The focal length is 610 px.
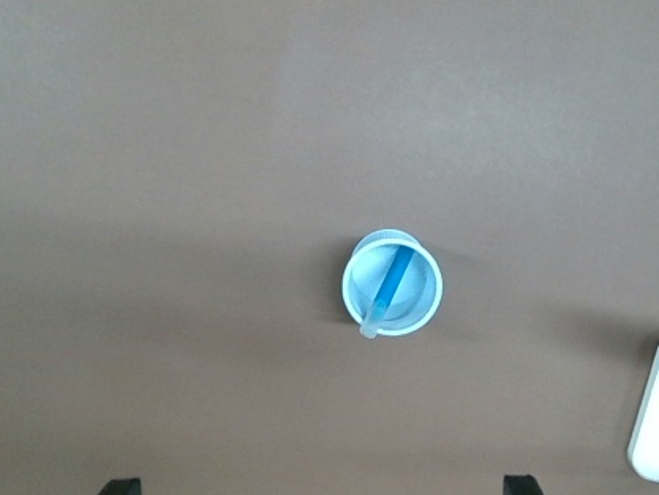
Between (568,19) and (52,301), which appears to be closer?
(568,19)

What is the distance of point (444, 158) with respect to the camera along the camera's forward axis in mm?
631

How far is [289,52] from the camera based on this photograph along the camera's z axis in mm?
627

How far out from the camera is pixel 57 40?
2.094 feet

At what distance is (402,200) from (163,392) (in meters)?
0.334

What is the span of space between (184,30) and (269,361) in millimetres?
354

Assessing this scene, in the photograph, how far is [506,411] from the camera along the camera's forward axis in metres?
0.659

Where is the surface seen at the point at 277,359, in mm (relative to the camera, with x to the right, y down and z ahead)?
(-56, 122, 665)

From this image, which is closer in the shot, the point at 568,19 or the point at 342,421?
the point at 568,19

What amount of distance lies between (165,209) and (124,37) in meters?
0.178

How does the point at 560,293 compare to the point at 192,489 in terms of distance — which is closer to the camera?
the point at 560,293

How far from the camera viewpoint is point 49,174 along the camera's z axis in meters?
0.655

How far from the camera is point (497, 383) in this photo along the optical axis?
25.81 inches

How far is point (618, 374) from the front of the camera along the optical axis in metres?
0.647

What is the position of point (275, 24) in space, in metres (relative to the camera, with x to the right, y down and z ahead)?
(-0.053, -0.224, 0.624)

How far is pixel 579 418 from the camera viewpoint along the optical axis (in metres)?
0.655

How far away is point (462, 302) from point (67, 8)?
1.656 ft

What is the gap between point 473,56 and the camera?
617mm

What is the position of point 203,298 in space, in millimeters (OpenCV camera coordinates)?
(-134, 54, 662)

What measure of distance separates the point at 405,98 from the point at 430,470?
405 millimetres

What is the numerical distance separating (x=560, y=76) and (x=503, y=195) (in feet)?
0.435
